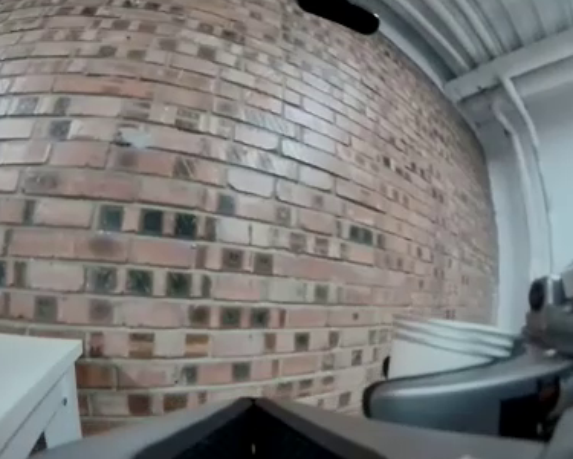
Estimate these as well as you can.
the spot at <236, 205> distance from viewpoint ... 477mm
the spot at <255, 288> z distance from camera ... 463mm
the spot at <262, 176> / the spot at <255, 288> distance ... 249mm
the spot at <98, 266> → the spot at <248, 139> length ... 412mm
